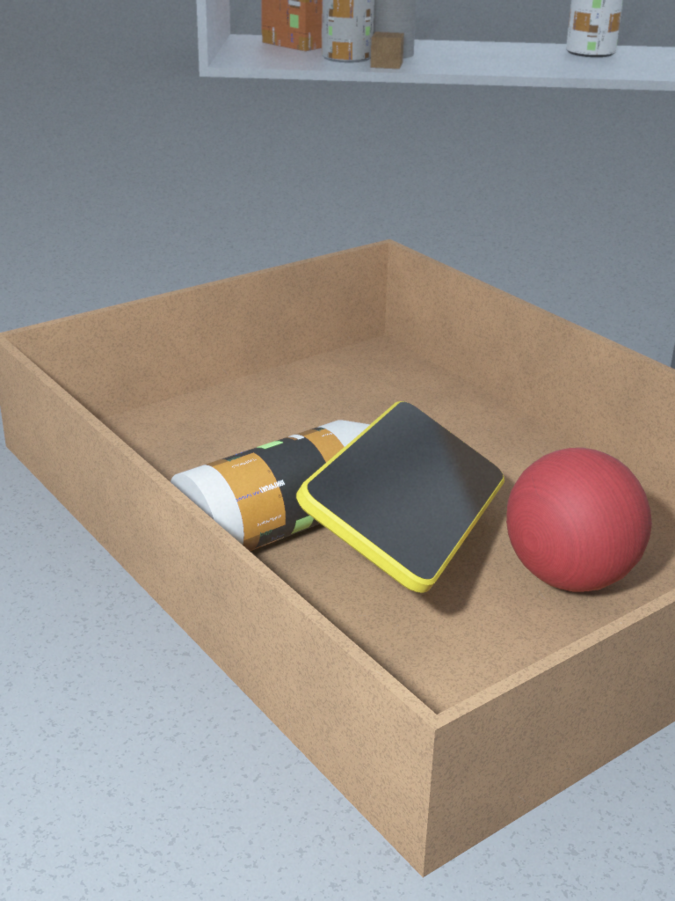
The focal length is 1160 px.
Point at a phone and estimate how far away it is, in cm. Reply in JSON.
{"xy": [403, 494], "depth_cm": 57.1}
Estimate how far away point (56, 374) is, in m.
0.710
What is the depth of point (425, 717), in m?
0.408
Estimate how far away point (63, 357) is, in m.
0.708
